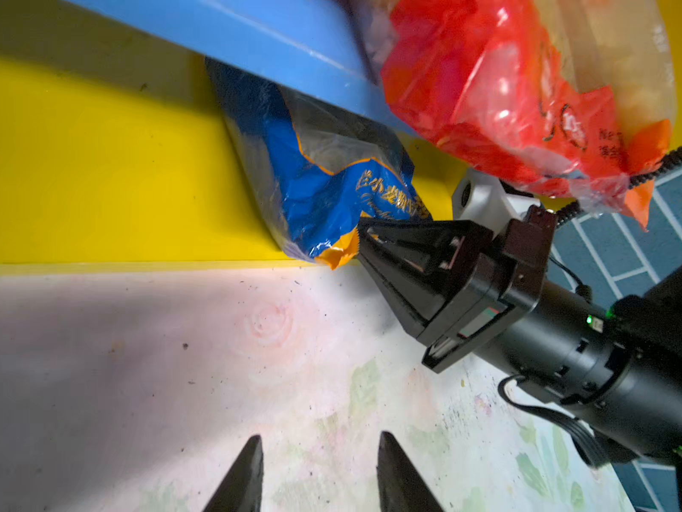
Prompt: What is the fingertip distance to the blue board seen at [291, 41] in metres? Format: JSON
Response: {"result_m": 0.115}

